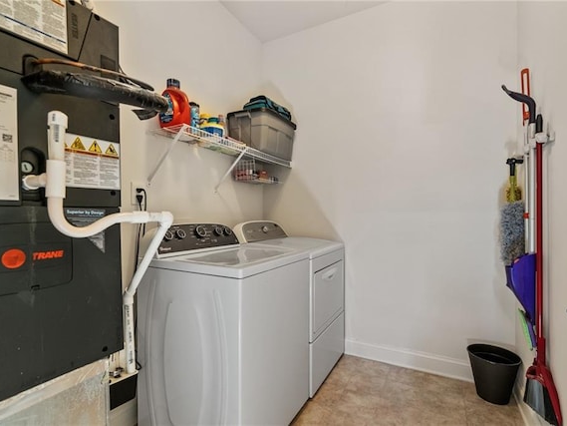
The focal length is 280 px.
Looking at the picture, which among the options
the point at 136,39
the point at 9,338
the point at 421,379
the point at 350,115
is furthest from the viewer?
the point at 350,115

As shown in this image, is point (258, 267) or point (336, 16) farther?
point (336, 16)

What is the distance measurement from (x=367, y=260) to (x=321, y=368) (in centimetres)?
82

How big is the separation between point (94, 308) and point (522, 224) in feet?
6.21

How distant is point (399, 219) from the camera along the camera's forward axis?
6.67 feet

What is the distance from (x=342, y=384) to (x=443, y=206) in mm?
1342

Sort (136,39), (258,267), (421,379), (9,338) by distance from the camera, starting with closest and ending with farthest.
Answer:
(9,338)
(258,267)
(136,39)
(421,379)

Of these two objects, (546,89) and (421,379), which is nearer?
(546,89)

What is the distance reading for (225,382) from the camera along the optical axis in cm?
109

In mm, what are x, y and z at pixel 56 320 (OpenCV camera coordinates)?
(-562, 266, 698)

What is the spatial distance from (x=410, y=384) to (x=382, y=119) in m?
1.80

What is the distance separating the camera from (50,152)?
634 mm

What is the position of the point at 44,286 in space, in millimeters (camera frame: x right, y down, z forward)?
(-575, 177, 679)

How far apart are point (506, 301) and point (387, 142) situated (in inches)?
50.4

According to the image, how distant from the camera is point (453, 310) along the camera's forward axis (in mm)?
1880

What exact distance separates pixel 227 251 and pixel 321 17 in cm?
199

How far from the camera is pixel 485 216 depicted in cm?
179

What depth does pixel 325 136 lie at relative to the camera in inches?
90.3

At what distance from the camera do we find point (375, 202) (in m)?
2.11

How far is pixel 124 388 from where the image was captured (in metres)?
1.26

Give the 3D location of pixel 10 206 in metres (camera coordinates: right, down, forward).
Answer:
(-0.61, -0.02, 0.63)

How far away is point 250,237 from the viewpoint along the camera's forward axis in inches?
79.3
